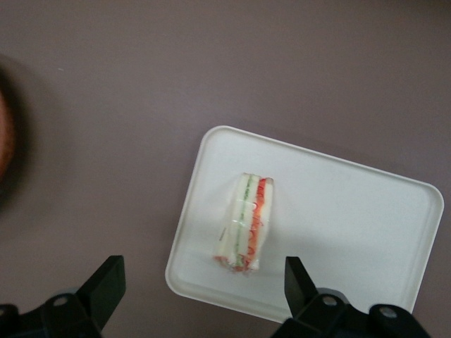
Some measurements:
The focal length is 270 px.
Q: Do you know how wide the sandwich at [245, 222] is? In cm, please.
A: 5.4 centimeters.
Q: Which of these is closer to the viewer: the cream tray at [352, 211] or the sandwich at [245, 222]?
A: The sandwich.
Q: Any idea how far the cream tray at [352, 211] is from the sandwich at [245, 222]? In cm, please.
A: 18.0 centimeters.
